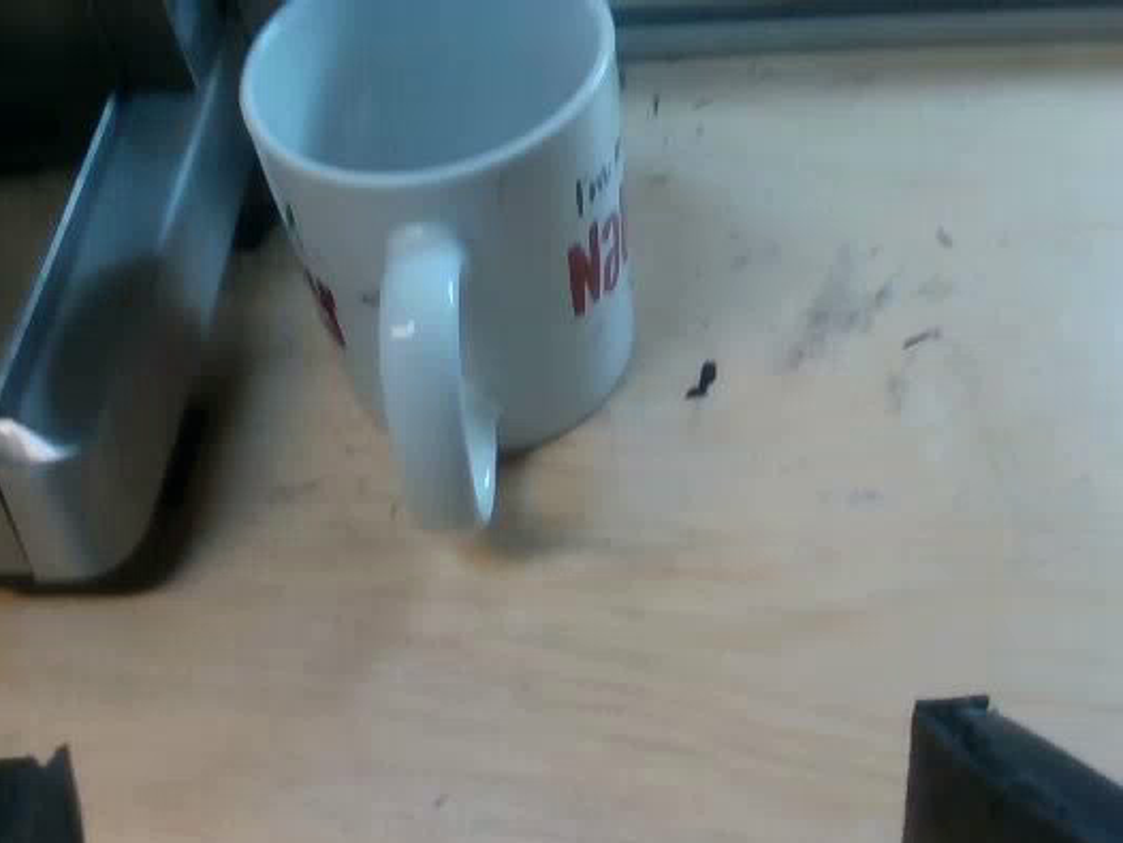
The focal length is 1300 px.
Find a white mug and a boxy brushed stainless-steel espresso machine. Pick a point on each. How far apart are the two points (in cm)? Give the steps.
White mug: pixel (436, 137), depth ~ 33.2 cm
Boxy brushed stainless-steel espresso machine: pixel (1, 182), depth ~ 34.4 cm
Gap in the image plane ~ 11.5 cm
Depth gap = 34.4 - 33.2 = 1.2 cm
Distance = sqrt(gap in the image plane**2 + depth gap**2) = sqrt(11.5**2 + 1.2**2) = 11.6 cm
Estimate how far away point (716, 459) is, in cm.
32.7
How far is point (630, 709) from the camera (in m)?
0.292
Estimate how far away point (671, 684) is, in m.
0.295
